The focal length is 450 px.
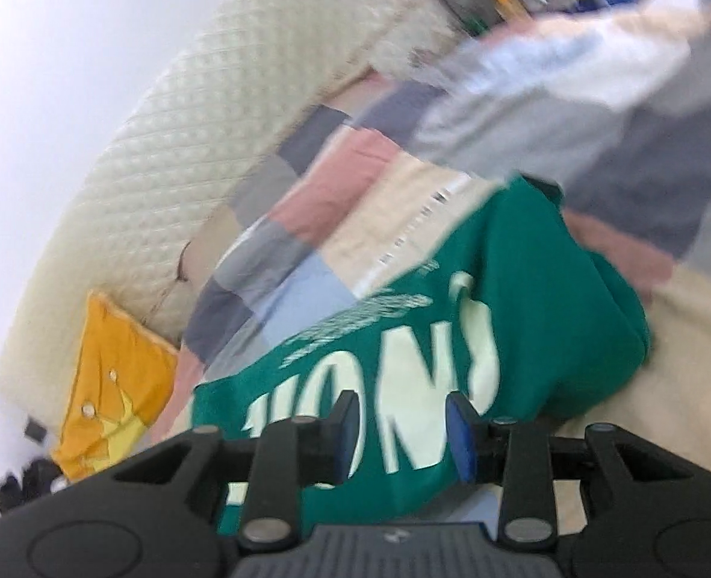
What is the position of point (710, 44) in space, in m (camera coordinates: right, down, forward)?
(0.370, -0.268, 0.306)

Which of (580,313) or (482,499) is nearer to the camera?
(580,313)

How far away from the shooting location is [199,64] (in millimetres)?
977

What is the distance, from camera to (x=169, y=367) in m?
1.051

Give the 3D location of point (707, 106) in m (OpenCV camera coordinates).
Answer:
(0.309, -0.167, 0.280)

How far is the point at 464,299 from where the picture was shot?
27.5cm

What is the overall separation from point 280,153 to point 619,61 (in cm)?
79.6

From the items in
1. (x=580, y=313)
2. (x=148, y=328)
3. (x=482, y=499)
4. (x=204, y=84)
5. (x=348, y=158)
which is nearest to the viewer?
(x=580, y=313)

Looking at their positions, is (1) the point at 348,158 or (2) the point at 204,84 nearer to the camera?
(1) the point at 348,158

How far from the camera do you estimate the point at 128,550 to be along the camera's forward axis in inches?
1.89

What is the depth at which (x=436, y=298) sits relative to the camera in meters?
0.318

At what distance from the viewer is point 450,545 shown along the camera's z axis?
0.052 meters

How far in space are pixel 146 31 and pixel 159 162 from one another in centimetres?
37.9

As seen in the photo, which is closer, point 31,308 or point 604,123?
point 604,123

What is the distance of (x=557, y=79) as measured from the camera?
0.522m

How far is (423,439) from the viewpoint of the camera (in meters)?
0.265

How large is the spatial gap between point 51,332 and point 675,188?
1.446m

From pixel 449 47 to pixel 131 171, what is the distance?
0.916 metres

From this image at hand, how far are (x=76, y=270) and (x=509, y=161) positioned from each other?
1131mm

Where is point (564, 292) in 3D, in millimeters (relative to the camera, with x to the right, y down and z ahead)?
(111, 1, 218)

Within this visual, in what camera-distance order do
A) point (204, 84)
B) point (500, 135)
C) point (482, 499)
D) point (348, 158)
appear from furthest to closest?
point (204, 84) → point (348, 158) → point (500, 135) → point (482, 499)

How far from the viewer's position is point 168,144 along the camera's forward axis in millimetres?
1034

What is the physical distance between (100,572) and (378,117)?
2.845ft
